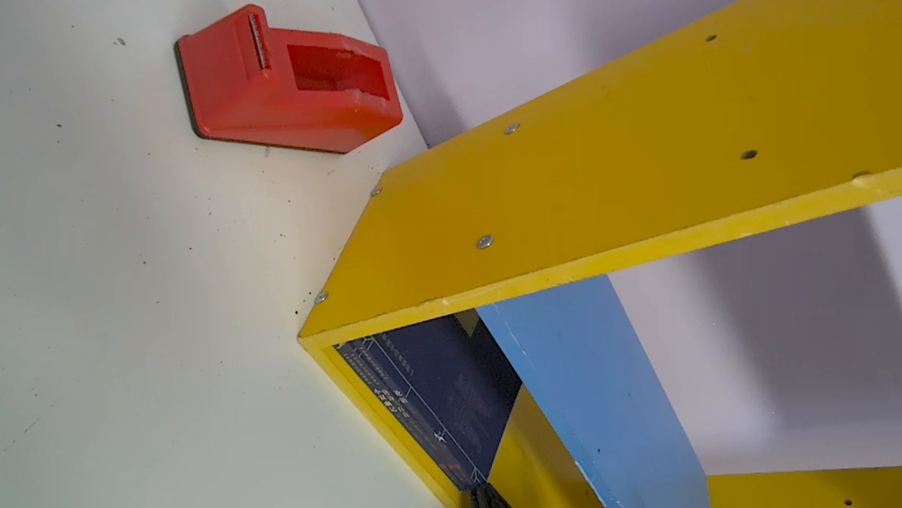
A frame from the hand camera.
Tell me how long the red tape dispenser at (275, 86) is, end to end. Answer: 0.158 meters.
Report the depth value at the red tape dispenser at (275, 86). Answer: 0.322 meters.
